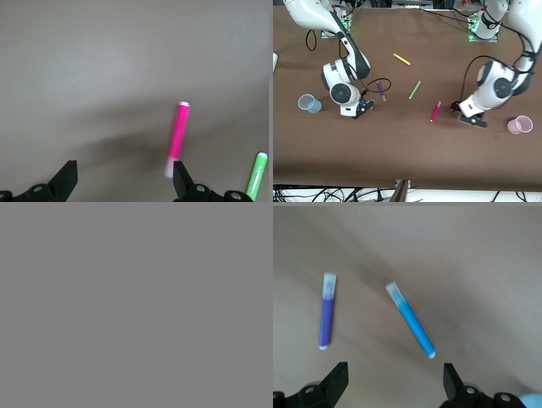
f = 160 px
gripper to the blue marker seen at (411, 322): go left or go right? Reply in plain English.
Horizontally, the blue marker seen at (411, 322) is offset from the gripper to the right.
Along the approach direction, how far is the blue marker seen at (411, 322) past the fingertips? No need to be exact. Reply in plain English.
Measured along the approach axis, the fingertips are short of the blue marker seen at (411, 322) by 80 mm.
